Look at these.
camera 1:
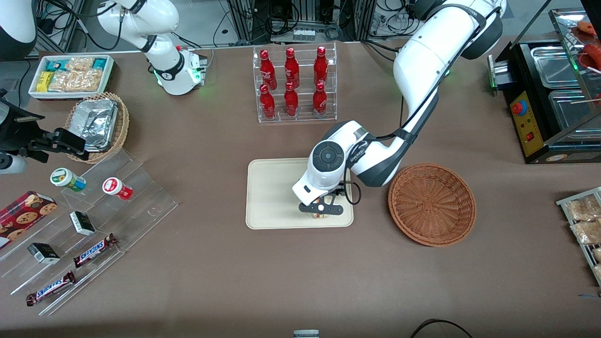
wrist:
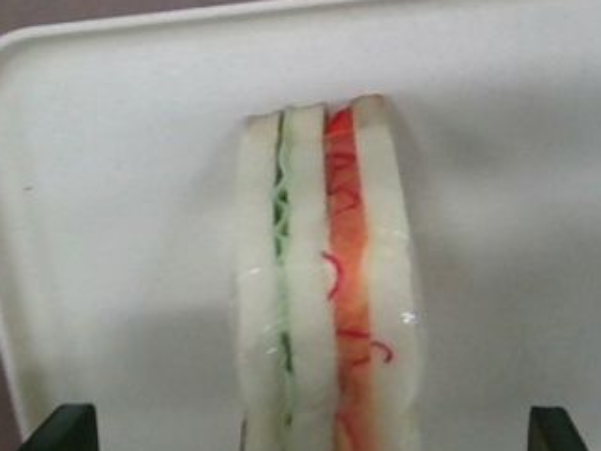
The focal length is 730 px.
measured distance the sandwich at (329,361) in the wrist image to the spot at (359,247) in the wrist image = 1.3 inches
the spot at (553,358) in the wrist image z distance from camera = 10.3 inches
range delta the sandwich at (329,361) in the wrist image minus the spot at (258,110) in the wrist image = -2.1 inches
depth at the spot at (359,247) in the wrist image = 8.2 inches
